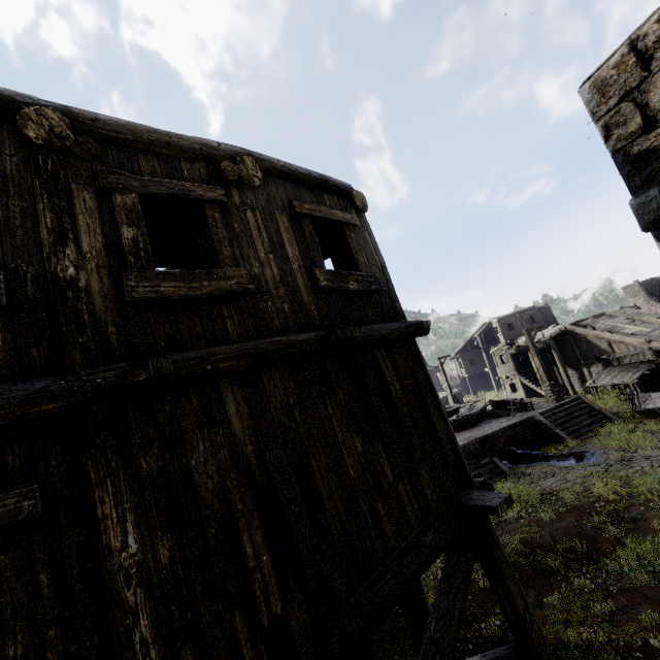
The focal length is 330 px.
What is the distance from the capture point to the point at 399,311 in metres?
5.69

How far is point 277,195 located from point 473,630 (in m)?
10.4

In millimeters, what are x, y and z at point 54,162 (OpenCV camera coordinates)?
(-2585, -1570, 3092)

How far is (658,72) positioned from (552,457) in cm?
1808

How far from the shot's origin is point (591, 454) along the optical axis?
15.1m

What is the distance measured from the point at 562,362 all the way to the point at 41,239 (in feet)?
105

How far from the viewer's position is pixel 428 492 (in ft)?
15.2

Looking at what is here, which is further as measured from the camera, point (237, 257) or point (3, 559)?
point (237, 257)

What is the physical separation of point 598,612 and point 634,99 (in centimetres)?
1033

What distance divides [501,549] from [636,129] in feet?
18.0

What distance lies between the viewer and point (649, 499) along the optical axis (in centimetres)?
1059

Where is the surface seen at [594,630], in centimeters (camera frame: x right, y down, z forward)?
(561, 638, 700)

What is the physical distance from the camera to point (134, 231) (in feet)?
10.8

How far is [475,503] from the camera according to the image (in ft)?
15.2

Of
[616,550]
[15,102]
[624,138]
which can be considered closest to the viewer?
[624,138]

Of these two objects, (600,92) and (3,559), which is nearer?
(3,559)

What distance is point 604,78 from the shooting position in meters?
2.55

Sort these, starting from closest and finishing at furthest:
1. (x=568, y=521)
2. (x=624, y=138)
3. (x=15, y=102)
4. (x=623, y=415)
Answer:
(x=624, y=138), (x=15, y=102), (x=568, y=521), (x=623, y=415)

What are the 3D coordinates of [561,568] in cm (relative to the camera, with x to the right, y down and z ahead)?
(643, 663, 916)

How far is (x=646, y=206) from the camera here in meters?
2.47

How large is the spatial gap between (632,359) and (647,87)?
95.7ft

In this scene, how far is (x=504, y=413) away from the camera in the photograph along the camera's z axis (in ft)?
67.4

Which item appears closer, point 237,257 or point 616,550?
point 237,257
